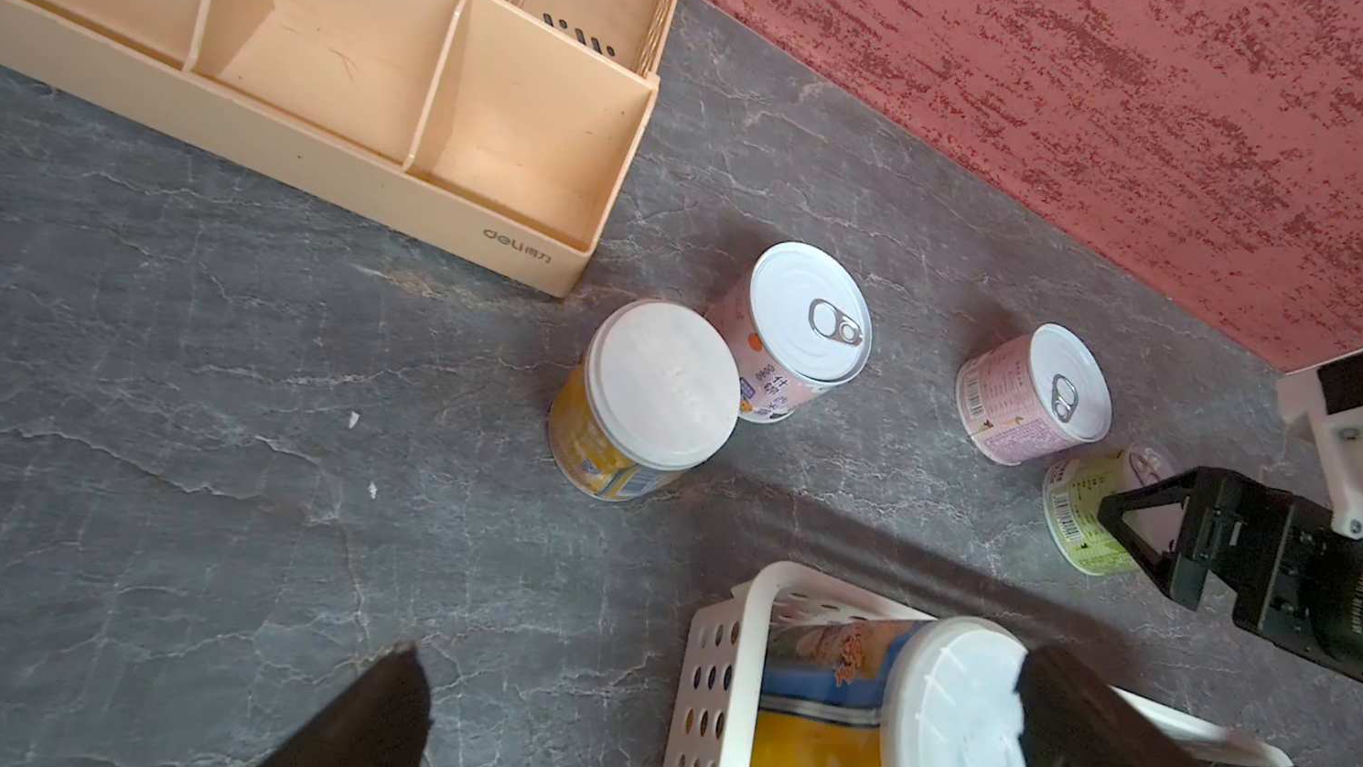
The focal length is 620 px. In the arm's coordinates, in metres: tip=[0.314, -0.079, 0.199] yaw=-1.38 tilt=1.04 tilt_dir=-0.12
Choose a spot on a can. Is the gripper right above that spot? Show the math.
Can: pixel (793, 317)
Spot straight below the gripper: (494, 682)
Gap right in the image ≈ 0.109 m
Gap up in the image ≈ 0.153 m
Image right, in the arm's axes = (cos(yaw), sin(yaw)) = (cos(-1.38), sin(-1.38)) = (0.190, -0.982)
Image up, in the arm's axes = (-sin(yaw), cos(yaw)) = (0.982, 0.190)
Move = gap right * image right + gap up * image up = 0.109 * (0.190, -0.982) + 0.153 * (0.982, 0.190) = (0.171, -0.078) m
Target = tip + move = (0.314, -0.079) + (0.171, -0.078) = (0.485, -0.157) m
Length of the move = sqrt(0.171^2 + (-0.078)^2) = 0.188 m
Lined up (within 0.02 m)? 0.188 >= 0.02, so no
